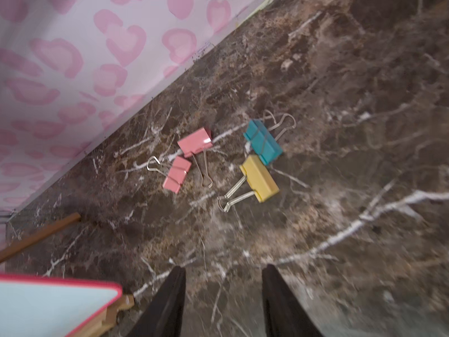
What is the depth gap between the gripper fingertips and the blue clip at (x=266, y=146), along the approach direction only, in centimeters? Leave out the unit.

15.3

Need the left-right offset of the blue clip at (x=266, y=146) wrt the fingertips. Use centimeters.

5.4 right

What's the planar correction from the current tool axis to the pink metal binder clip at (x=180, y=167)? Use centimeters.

6.3 left, then 4.0 down

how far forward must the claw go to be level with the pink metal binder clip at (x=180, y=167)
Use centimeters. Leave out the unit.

19.7

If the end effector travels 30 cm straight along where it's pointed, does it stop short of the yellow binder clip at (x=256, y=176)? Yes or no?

No

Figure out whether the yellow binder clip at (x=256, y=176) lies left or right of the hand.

right

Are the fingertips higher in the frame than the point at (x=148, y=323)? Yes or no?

Yes

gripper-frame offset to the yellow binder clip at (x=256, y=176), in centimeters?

4.3 right, then 2.2 down, then 14.1 forward

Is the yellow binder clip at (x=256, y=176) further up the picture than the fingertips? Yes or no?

Yes

